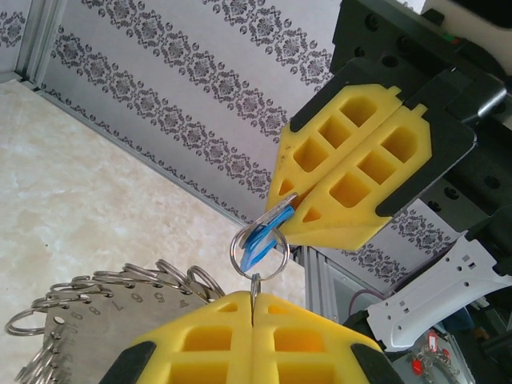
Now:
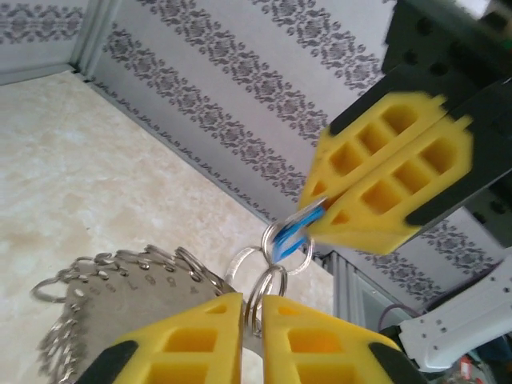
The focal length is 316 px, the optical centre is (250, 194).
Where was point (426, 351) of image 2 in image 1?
[391, 332]
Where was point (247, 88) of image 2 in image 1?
[205, 88]
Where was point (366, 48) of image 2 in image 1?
[317, 44]
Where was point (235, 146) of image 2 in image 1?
[198, 147]
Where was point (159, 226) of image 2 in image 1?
[124, 236]
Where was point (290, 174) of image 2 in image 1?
[255, 171]
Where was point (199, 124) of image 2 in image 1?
[160, 127]
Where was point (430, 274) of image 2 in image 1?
[395, 256]
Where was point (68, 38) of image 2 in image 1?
[11, 44]
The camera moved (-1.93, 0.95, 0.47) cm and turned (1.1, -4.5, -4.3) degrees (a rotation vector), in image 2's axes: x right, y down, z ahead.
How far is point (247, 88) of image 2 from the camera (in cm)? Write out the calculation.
Same point in image 1: (205, 88)
Lens distortion: small
With the camera's turn undone = (205, 88) rotated by (-1.1, 4.5, 4.3) degrees = (238, 93)
Disparity in x = 238 - 247 = -9 px, too small to triangulate
Depth by eye ≈ 64.5 cm
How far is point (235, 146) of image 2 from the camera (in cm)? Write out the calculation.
Same point in image 1: (198, 147)
Lens distortion: small
With the camera's turn undone = (198, 147) rotated by (-1.1, 4.5, 4.3) degrees = (227, 151)
Disparity in x = 227 - 235 = -8 px, too small to triangulate
Depth by eye ≈ 71.3 cm
